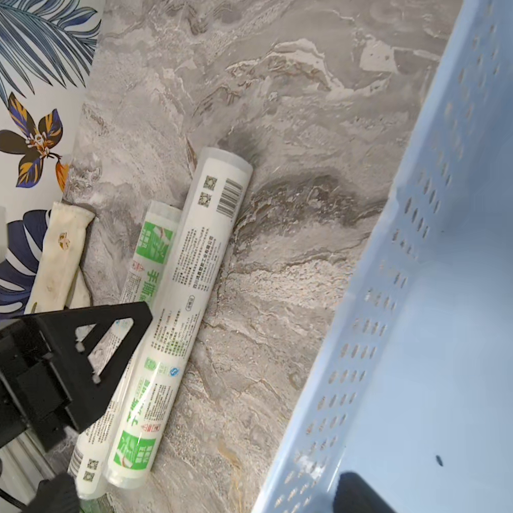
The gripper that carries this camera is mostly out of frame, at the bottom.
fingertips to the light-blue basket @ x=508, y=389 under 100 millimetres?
No.
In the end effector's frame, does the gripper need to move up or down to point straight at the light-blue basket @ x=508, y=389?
Down.
